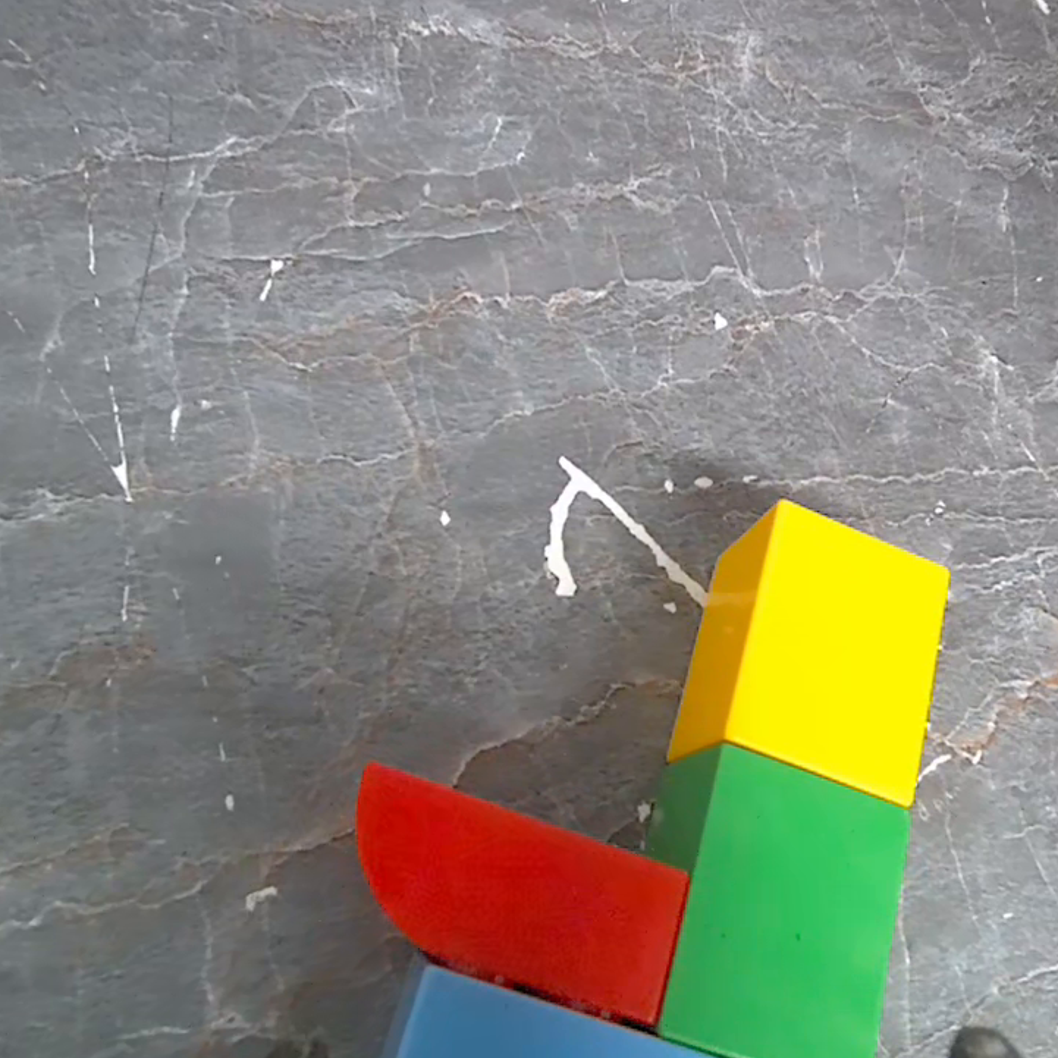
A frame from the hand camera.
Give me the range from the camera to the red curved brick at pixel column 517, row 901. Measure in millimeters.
132 millimeters.
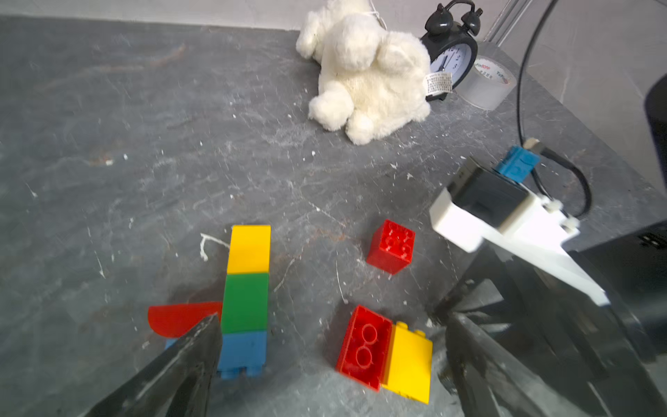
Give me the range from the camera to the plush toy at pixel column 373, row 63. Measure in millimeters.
269 millimeters.
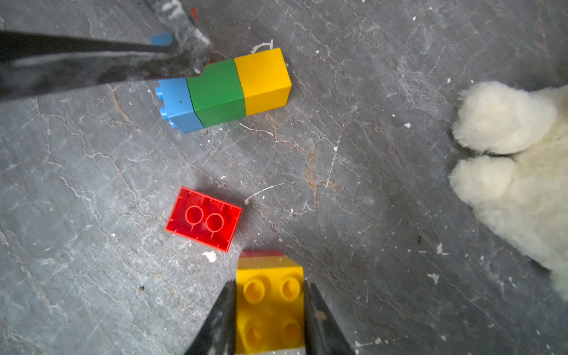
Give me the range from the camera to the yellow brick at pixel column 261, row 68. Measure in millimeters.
154 millimeters.
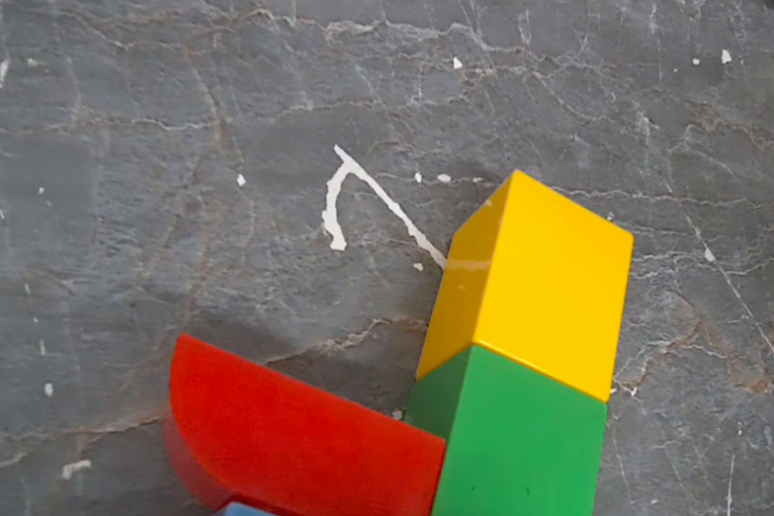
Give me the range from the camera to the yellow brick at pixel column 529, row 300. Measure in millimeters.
133 millimeters.
